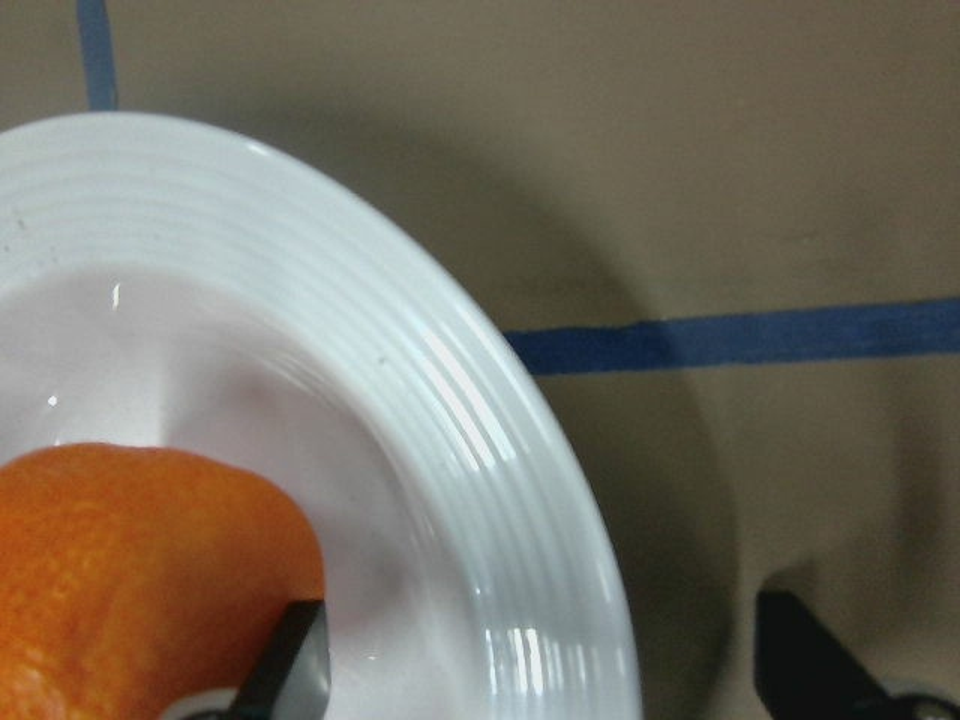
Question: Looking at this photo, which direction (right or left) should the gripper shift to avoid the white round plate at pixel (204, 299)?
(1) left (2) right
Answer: 2

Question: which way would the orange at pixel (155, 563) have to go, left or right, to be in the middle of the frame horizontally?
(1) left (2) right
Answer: 2

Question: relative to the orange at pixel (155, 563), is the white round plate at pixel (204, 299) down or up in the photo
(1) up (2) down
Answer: 1

